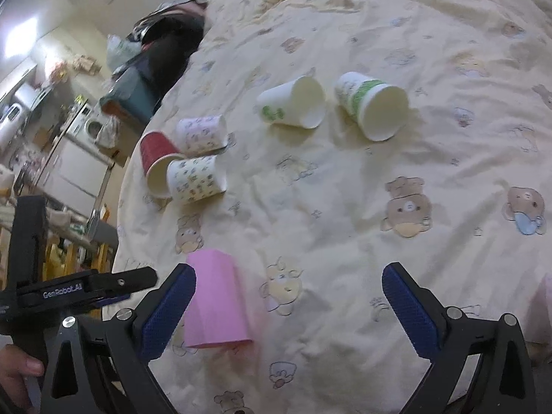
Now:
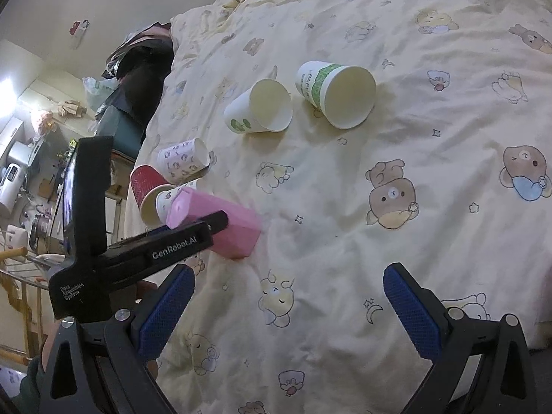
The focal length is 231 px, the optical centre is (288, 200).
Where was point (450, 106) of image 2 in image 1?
[470, 142]
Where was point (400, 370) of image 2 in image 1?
[397, 370]
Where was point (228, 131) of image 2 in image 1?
[254, 118]
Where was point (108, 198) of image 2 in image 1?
[101, 161]
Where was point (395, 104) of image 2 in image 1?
[424, 129]
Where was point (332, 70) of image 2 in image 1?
[376, 84]
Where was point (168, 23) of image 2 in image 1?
[204, 3]
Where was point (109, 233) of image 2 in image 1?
[94, 197]
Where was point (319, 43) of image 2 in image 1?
[360, 57]
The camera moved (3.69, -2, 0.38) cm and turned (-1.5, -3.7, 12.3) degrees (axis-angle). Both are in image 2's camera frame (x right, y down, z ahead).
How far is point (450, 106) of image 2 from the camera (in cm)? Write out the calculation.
In image 1: (470, 142)
Lens distortion: too large to triangulate
Estimated depth ≈ 17.5 cm
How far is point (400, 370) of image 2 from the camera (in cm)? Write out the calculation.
In image 1: (397, 370)
Lens distortion: too large to triangulate
Estimated depth ≈ 12.5 cm
